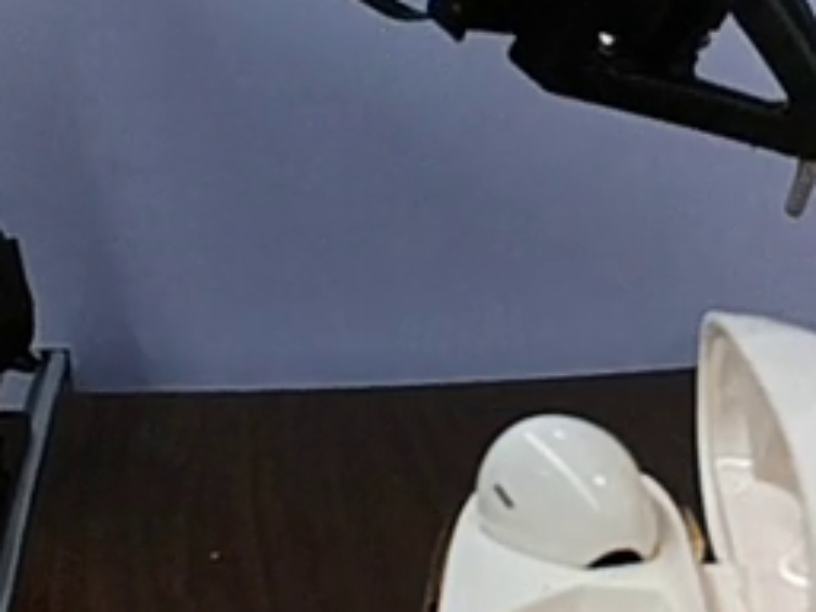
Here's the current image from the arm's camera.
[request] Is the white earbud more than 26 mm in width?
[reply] no
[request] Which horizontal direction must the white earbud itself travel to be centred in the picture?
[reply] left
